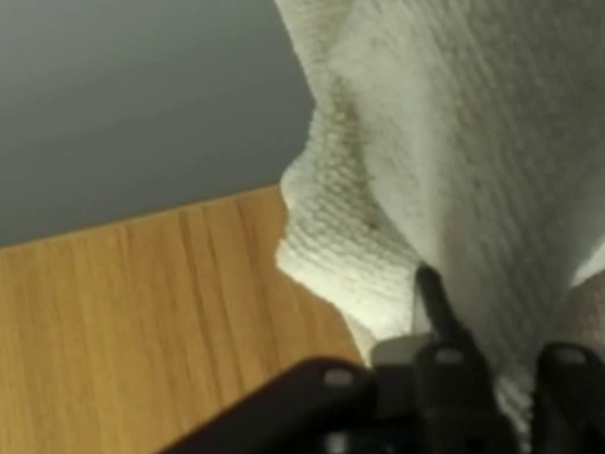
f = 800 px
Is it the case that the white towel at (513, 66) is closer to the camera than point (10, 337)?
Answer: Yes
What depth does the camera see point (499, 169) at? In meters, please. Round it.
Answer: Point (499, 169) sits about 0.14 m away.
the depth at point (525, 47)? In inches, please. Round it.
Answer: Maybe 5 in.
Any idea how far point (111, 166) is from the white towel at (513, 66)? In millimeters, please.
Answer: About 525 mm.
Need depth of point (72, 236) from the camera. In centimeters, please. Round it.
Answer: Approximately 24 cm.
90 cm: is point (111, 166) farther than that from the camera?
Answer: No
